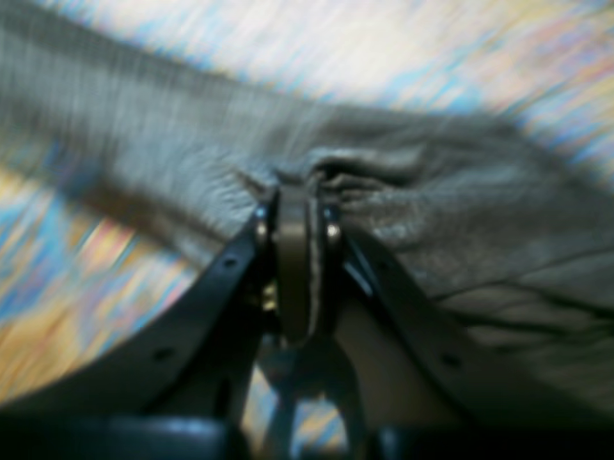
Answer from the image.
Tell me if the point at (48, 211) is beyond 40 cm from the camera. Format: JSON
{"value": false}

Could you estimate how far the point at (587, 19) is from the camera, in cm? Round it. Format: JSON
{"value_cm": 35}

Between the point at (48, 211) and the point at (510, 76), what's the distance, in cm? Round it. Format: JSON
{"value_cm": 39}

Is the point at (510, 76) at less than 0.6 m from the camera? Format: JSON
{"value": true}

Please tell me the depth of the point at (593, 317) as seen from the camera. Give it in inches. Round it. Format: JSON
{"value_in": 8}

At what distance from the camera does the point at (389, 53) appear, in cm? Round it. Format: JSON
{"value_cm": 33}

